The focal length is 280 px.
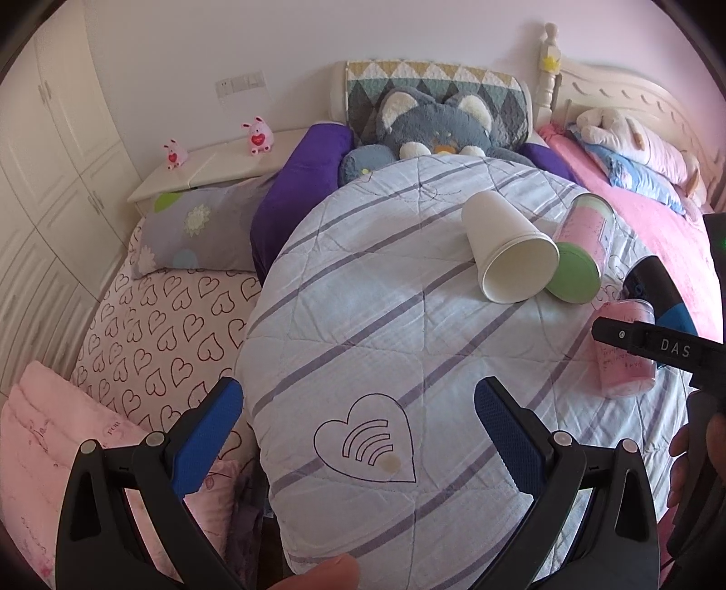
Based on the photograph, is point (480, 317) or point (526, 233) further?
point (480, 317)

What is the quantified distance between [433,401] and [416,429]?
22 millimetres

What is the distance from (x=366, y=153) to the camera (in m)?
0.75

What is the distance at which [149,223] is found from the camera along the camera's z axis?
0.88 m

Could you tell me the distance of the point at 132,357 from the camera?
27.43 inches

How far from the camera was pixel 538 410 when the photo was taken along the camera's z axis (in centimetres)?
16.3

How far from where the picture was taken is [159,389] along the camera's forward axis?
0.63m

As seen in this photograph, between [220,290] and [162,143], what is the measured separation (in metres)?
1.14

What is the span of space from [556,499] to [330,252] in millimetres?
256

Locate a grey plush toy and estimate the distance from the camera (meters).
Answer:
(436,123), 0.709 meters

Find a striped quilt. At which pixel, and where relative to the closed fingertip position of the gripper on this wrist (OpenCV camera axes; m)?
(363,318), offset (0.006, -0.019, 0.091)

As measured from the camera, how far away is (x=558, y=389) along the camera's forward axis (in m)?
0.17

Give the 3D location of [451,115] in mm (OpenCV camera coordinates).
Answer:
(292, -565, 692)

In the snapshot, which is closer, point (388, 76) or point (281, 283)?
point (281, 283)

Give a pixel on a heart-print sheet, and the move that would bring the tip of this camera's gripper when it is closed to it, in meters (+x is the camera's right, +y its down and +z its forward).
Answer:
(159,327), offset (-0.654, 0.060, 0.625)

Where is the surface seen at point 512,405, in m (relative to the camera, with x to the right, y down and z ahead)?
(0.056, 0.038, 0.083)

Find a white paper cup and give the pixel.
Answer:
(508,250)

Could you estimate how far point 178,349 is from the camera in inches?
27.79

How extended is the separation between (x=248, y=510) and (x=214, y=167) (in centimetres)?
120.8

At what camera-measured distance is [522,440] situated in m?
0.07

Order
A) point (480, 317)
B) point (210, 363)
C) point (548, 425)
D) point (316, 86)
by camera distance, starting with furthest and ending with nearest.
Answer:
point (316, 86) → point (210, 363) → point (480, 317) → point (548, 425)
